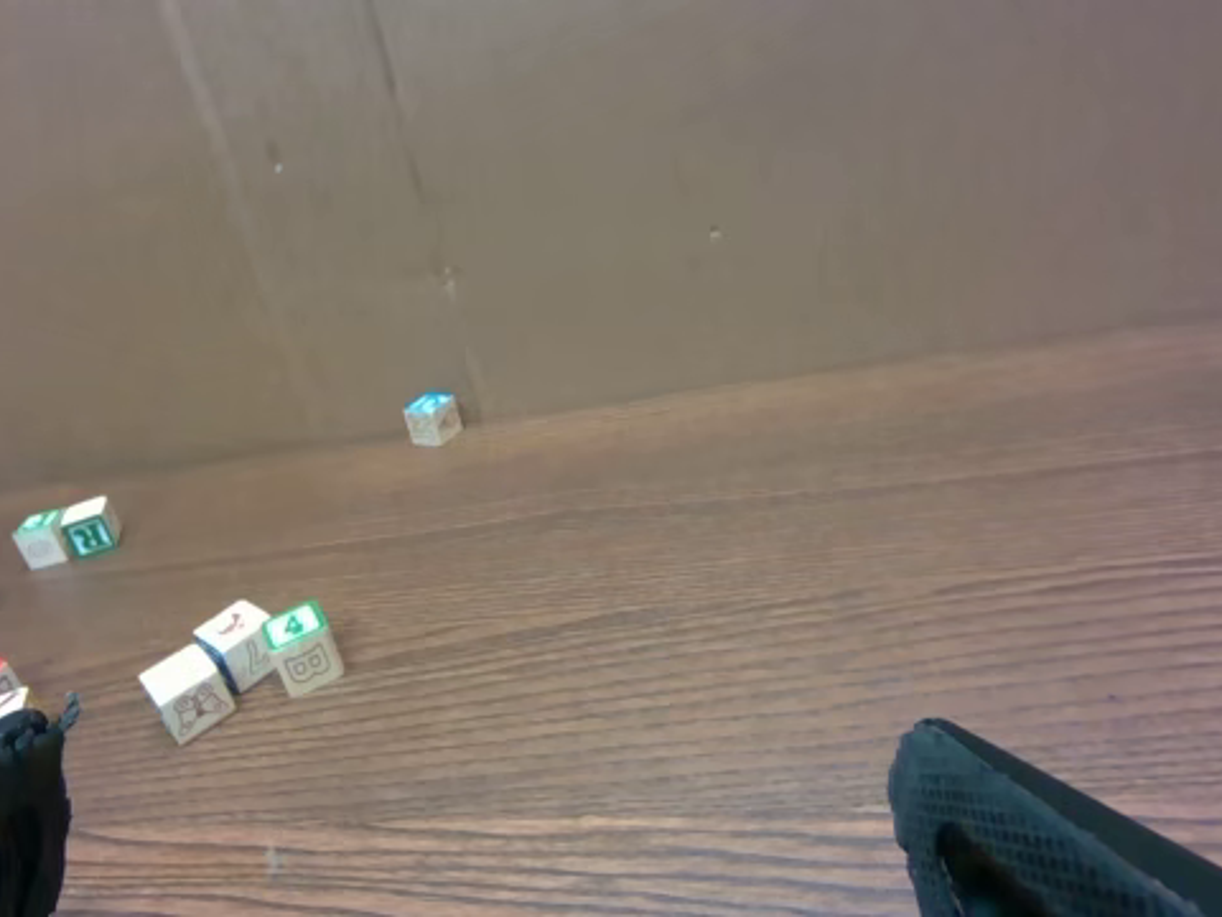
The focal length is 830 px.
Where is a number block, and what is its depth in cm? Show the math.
Pixel: (299, 640)
Endpoints: (287, 611), (320, 685)
Size in the image = √((320 - 287)² + (685 - 611)²) = 81 px
Physical size ≈ 4.0 cm
Distance = focal length × physical size / size in the image = 830 × 4.0 / 81 = 41.0 cm
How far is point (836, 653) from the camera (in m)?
0.345
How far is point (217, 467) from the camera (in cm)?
69.9
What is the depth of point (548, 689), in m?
0.367
